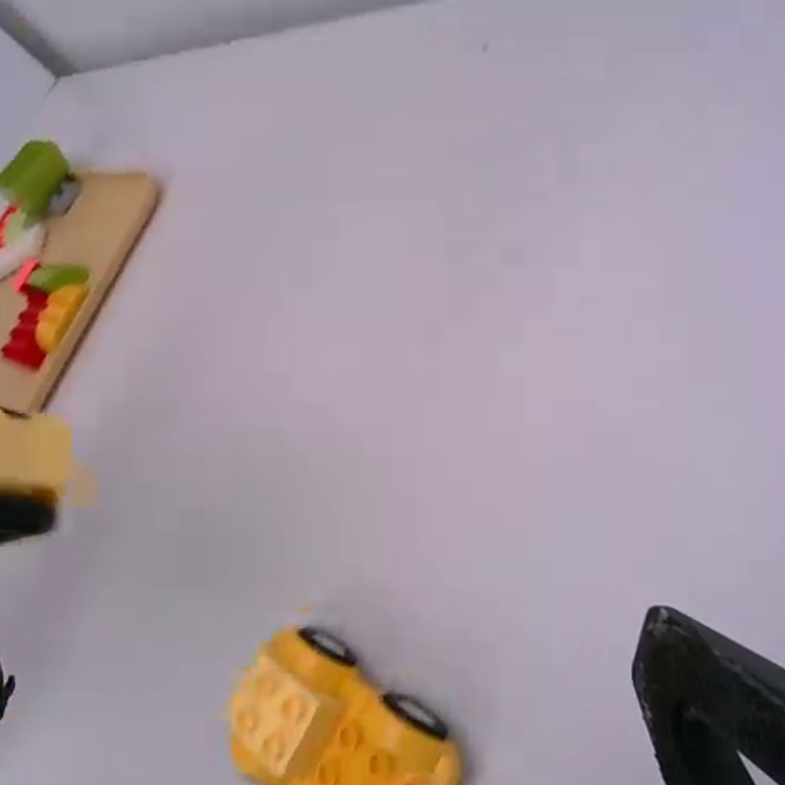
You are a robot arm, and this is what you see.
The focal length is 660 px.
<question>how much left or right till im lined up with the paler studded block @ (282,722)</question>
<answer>left by 0.013 meters</answer>
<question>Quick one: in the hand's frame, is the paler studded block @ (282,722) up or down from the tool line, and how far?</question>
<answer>down by 0.140 meters</answer>
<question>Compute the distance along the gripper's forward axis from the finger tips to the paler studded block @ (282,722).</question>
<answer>approx. 0.098 meters</answer>
